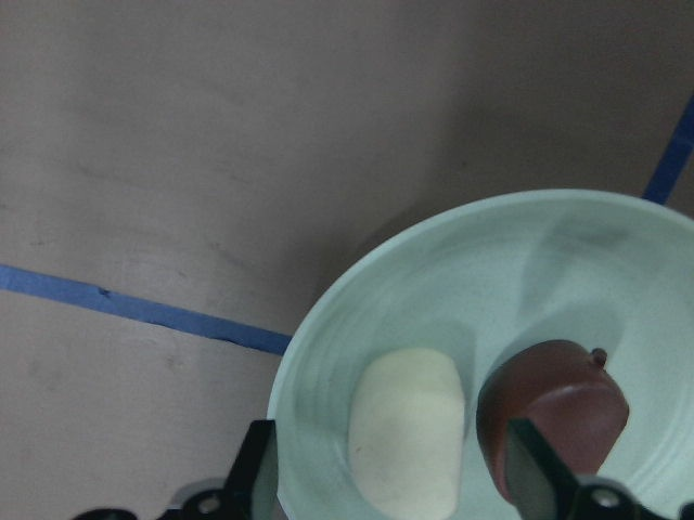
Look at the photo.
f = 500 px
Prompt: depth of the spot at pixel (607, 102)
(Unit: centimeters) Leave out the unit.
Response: 17.4

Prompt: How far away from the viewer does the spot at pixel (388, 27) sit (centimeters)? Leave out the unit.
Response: 16.4

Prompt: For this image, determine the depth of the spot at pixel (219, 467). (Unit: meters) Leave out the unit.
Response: 0.226

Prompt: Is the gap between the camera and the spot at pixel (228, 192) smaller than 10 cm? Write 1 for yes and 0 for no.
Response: 0

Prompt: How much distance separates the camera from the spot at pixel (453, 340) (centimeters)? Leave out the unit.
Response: 20.2

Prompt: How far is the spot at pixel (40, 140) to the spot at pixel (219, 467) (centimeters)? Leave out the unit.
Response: 15.3

